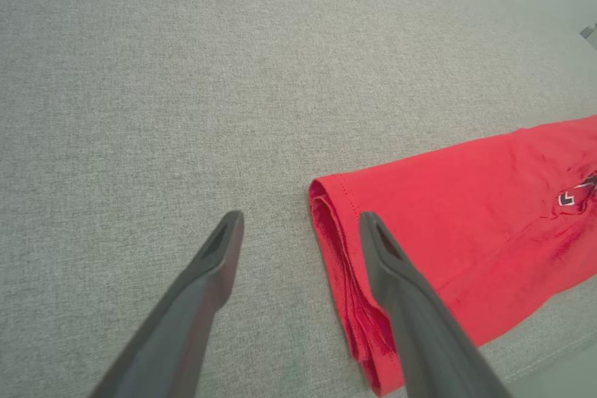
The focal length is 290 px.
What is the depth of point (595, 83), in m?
0.40
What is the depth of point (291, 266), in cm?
18.2
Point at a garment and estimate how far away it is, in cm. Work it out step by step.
Pixel: (510, 216)
Edges: (486, 138), (529, 314)
Apparent size = √((529 - 486)² + (314 - 138)²) = 181 px
Real size ≈ 14.9 cm
Distance = focal length × real size / apparent size = 290 × 14.9 / 181 = 23.9 cm
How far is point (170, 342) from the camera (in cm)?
6.2
